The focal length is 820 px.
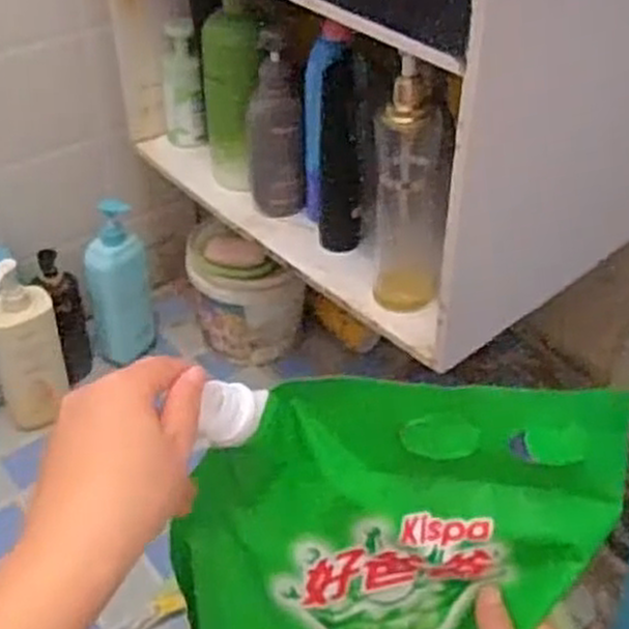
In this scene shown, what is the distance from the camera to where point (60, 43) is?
108.4 centimetres

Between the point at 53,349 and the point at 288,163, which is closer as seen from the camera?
the point at 288,163

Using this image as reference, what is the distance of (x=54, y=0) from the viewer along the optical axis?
1.048 m

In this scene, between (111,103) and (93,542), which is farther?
(111,103)

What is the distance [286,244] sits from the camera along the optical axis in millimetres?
964

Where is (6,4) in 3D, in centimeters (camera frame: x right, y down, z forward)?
(-38.5, -38.8, 101.2)

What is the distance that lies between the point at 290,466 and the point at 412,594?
11.8 cm

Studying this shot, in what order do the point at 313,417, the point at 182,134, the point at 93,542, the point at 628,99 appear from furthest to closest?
the point at 182,134 → the point at 628,99 → the point at 313,417 → the point at 93,542

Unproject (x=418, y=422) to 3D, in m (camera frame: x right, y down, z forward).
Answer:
(0.056, 0.058, 0.451)

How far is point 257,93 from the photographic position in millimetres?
895

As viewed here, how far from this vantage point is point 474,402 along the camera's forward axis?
45.5 cm

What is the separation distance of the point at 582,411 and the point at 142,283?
83.6 centimetres

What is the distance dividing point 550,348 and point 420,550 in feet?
2.736

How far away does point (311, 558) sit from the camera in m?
0.468

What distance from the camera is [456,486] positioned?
47.2 cm

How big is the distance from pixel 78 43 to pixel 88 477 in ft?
2.955

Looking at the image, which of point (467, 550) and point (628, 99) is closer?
point (467, 550)

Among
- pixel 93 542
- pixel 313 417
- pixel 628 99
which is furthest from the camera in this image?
pixel 628 99

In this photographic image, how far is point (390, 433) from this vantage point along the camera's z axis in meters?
0.453

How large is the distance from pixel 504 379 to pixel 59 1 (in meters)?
0.848

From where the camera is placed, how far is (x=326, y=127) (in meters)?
0.874

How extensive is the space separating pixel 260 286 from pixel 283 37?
0.415 metres

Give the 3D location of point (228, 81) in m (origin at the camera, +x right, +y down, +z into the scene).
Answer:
(-0.100, -0.271, 0.940)
